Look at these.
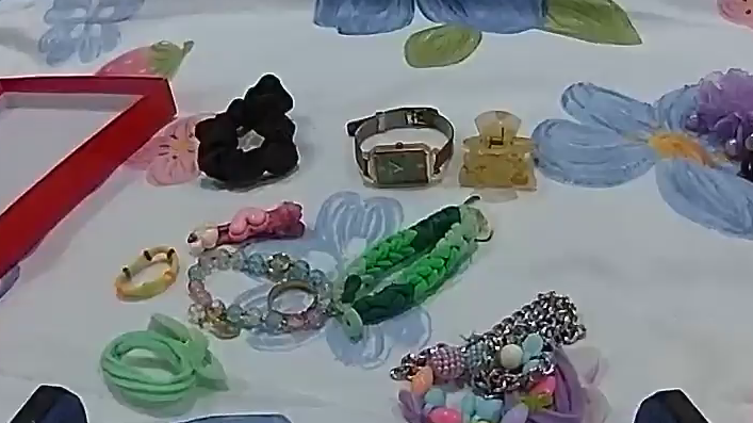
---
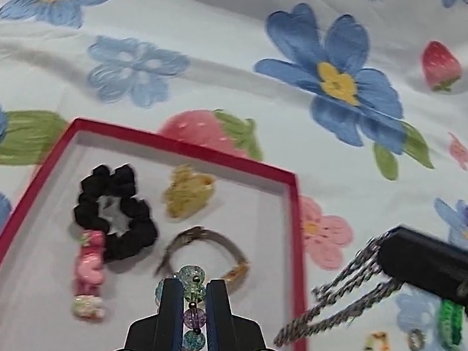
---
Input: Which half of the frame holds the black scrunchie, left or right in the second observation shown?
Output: left
